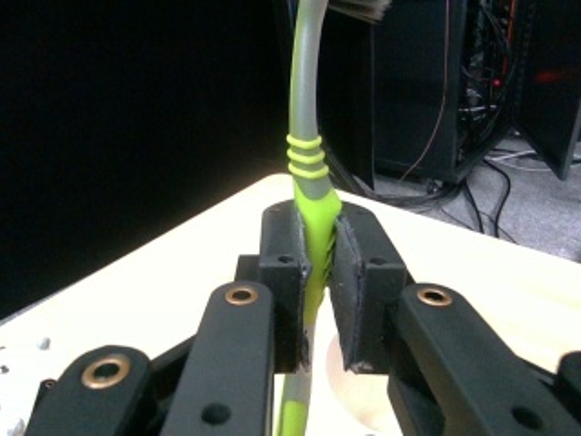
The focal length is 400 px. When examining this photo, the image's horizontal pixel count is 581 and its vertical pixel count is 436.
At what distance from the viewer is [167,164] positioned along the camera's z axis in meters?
0.95

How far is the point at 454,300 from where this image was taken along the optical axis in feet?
0.23

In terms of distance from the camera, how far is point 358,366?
8.2cm

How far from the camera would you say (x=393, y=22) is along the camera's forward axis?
4.372 ft

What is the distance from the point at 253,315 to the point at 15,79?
0.85 metres

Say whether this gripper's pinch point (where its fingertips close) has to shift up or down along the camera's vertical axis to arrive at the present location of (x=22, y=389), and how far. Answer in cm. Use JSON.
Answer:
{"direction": "down", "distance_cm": 7.0}

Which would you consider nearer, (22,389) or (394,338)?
(394,338)

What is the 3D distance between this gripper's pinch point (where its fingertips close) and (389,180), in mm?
1755

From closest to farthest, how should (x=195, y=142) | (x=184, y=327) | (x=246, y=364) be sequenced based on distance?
(x=246, y=364) → (x=184, y=327) → (x=195, y=142)

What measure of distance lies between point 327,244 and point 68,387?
0.06 metres

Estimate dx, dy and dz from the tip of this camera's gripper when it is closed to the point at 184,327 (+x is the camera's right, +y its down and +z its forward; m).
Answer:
(-0.100, 0.093, 0.240)

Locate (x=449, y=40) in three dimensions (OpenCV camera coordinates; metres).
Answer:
(0.504, -0.564, 1.268)

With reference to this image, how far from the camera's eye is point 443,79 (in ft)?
4.41

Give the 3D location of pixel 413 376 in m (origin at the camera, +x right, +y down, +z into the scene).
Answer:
(0.022, 0.028, 0.071)

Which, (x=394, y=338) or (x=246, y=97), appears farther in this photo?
(x=246, y=97)

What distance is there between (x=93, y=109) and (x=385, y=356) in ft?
2.87

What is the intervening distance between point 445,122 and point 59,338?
4.604ft

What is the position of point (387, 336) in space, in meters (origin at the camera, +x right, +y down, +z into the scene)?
(0.019, 0.023, 0.079)

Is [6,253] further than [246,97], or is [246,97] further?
[246,97]

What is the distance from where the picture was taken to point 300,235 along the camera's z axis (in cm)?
8.8

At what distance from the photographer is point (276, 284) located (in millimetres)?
77

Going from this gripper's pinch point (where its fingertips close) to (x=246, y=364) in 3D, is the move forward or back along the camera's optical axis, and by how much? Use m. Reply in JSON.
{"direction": "back", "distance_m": 0.058}

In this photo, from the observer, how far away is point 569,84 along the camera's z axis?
50.98 inches

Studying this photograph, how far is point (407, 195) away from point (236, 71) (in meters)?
0.95

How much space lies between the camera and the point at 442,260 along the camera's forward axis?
0.38 meters

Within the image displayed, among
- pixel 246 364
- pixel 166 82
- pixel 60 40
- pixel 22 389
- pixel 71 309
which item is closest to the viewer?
pixel 246 364

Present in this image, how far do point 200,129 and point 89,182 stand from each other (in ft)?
0.97
